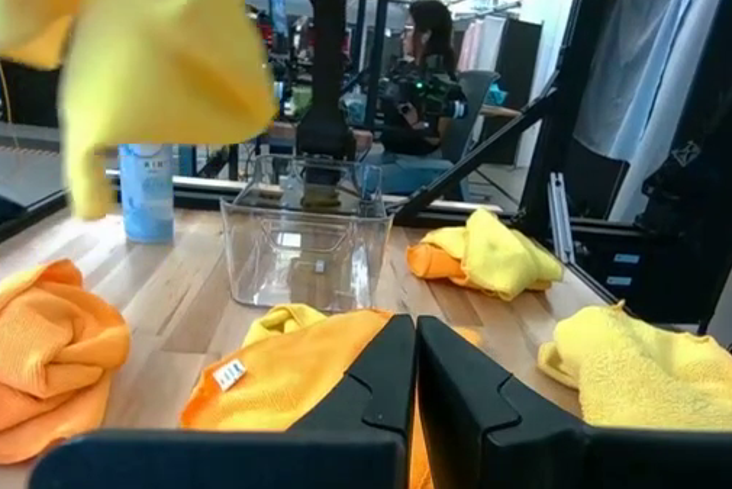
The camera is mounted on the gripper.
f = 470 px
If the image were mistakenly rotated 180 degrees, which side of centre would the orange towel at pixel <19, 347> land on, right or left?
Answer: right
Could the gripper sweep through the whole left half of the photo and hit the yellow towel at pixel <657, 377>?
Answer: no
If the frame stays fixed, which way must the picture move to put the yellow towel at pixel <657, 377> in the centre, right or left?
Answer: left
